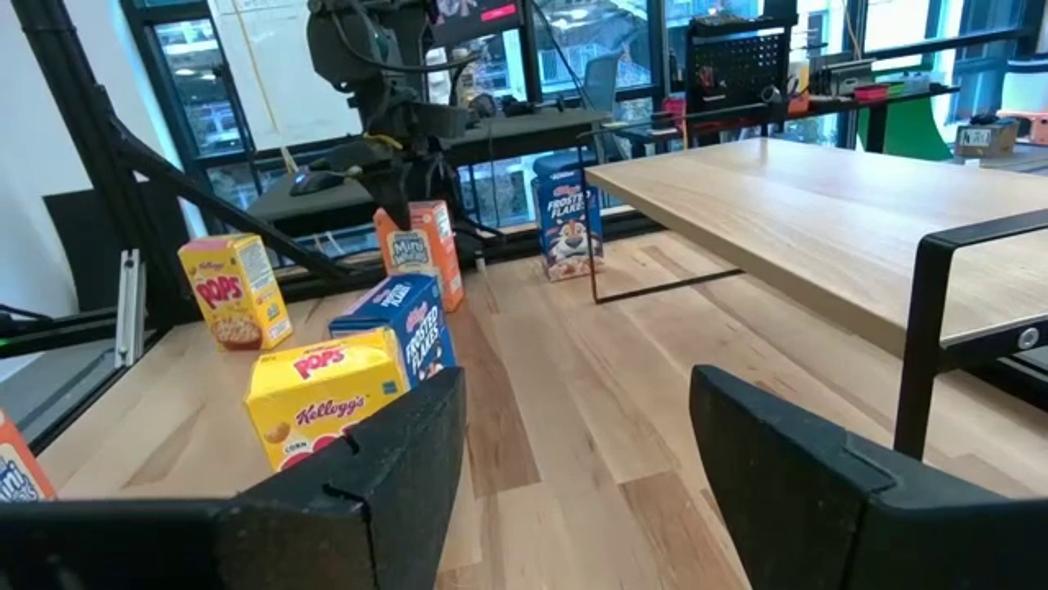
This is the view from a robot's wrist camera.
Q1. If the camera panned right, would the yellow cereal box seen at (226, 267)'s distance from the centre of the view grow?
A1. yes

Q2. Which half of the picture would contain the yellow cereal box seen at (226, 267), right or left, after a flip that keeps the top and bottom edges where they are?
A2. right

